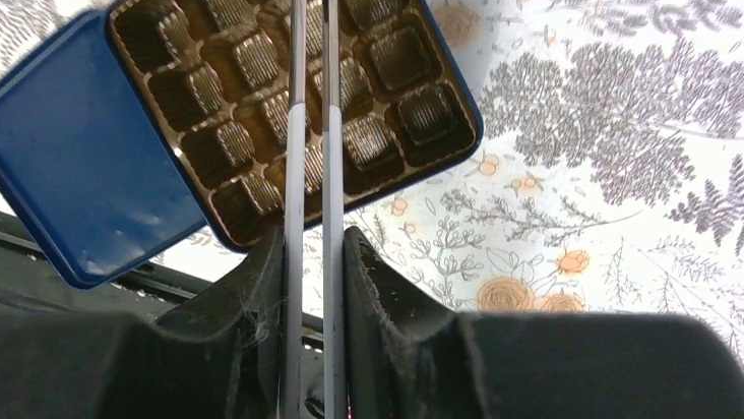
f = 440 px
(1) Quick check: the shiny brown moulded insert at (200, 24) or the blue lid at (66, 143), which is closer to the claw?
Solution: shiny brown moulded insert
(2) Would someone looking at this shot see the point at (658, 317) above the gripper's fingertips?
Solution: no
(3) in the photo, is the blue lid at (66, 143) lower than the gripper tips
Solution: no
